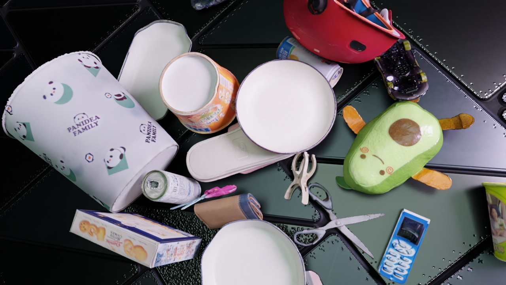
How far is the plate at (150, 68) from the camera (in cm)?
85.5
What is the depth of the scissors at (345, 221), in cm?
68.5
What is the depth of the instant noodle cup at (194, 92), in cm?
71.5
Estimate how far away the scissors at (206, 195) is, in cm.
71.5
